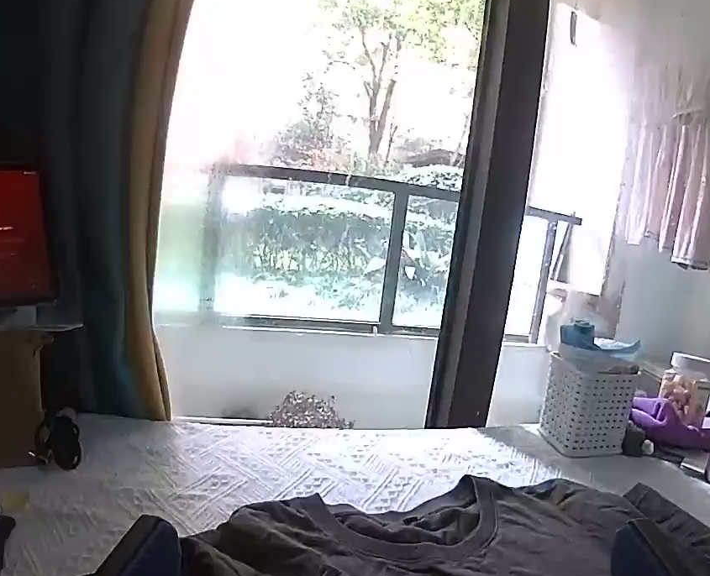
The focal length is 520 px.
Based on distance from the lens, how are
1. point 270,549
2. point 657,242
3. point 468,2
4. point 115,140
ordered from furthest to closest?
point 657,242 > point 468,2 > point 115,140 > point 270,549

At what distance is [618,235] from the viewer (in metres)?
2.05

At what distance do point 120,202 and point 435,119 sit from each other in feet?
1.45

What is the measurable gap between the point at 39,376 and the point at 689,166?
5.597 feet

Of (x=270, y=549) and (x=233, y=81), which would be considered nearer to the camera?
(x=270, y=549)

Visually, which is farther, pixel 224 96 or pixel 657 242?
pixel 657 242

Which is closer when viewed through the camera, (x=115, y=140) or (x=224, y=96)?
(x=115, y=140)

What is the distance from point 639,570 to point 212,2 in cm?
69.6

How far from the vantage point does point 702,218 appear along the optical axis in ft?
4.38

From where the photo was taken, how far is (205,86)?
0.61 metres

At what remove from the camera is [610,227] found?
205.7cm

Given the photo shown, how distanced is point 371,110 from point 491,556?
566 mm

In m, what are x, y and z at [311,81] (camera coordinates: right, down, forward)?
(-0.061, -0.277, 0.651)

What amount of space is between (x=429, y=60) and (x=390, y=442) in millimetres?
521

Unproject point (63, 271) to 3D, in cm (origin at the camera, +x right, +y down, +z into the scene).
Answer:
(-30.5, -2.9, 48.4)

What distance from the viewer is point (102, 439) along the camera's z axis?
19.64 inches

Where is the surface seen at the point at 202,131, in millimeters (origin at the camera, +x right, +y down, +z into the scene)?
(-193, -204, 624)

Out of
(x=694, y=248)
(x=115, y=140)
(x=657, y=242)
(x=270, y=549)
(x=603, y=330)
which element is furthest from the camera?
(x=603, y=330)

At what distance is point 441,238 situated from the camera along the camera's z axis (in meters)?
0.78

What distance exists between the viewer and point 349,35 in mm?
646

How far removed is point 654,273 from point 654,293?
0.09m

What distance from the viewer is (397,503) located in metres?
0.46

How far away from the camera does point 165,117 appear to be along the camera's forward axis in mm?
470
